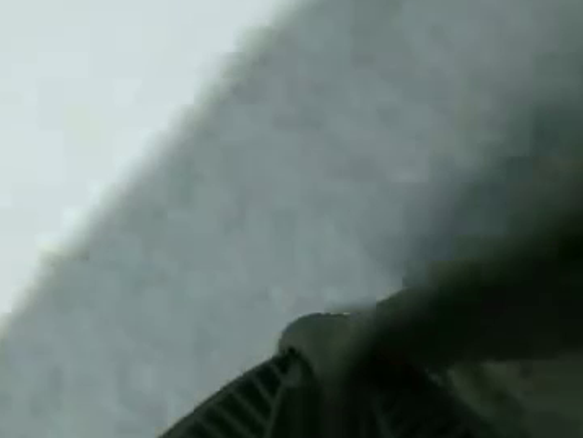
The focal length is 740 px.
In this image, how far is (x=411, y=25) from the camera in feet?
0.70

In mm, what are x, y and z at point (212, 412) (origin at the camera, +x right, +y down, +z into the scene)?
(-12, 29, 111)

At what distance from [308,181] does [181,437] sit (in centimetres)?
13.6

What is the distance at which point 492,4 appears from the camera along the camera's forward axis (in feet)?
0.67

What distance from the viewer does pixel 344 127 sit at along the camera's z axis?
22.6 centimetres

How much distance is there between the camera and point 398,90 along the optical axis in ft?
0.71

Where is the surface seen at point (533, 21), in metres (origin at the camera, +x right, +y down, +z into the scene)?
(0.066, -0.054, 0.197)

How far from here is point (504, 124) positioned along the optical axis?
0.20m

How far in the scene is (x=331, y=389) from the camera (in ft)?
0.40

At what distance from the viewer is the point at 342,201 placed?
8.91 inches

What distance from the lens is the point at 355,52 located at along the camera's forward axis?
8.79 inches

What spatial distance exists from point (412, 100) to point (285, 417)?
4.92 inches

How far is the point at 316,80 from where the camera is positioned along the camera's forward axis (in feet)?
0.75

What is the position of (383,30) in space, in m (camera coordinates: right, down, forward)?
(0.027, -0.056, 0.219)
